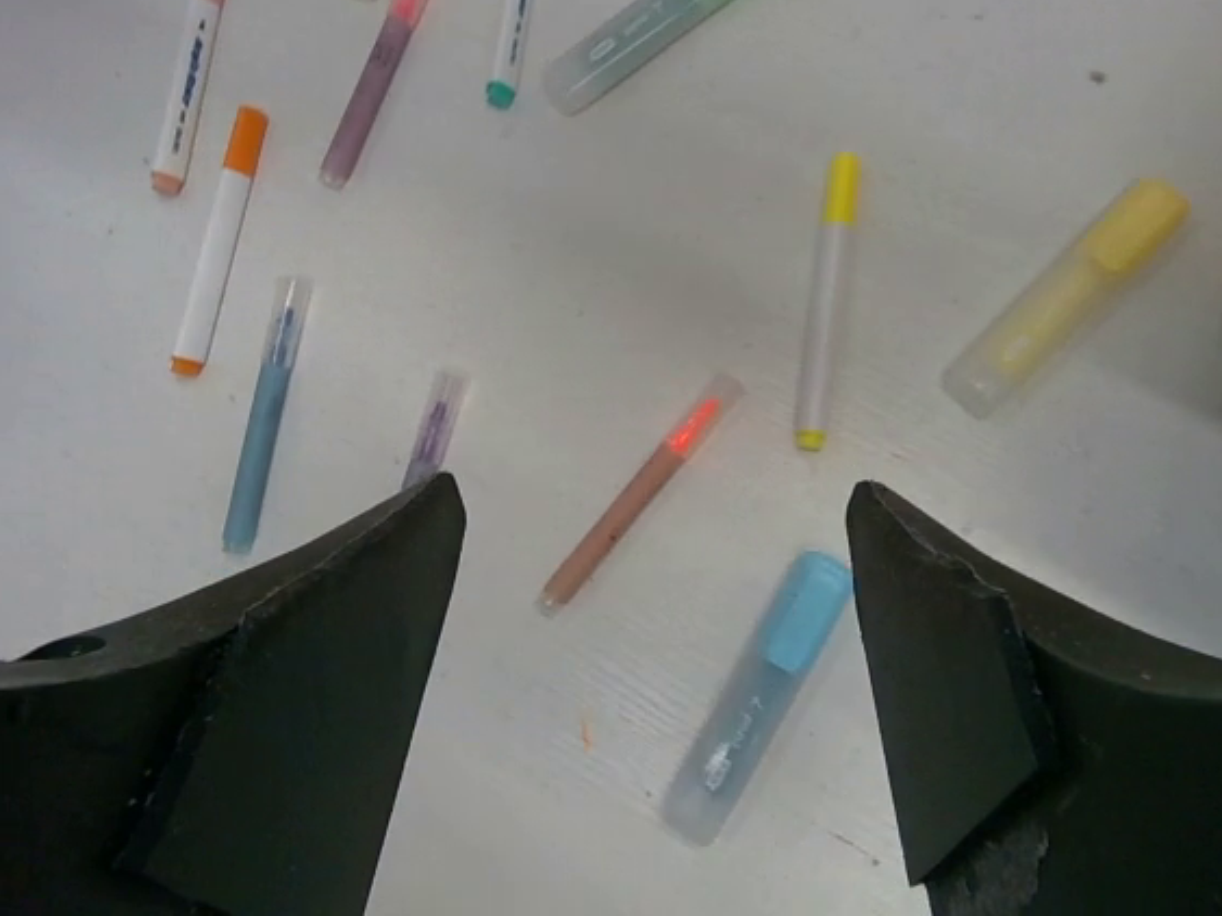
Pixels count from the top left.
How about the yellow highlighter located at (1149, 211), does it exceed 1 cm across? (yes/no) Yes
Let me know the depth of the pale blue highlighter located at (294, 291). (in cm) 36.9 cm
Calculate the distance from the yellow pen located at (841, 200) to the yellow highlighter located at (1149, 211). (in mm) 121 mm
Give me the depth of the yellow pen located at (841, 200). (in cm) 35.0 cm
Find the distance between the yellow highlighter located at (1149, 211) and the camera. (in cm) 33.3 cm
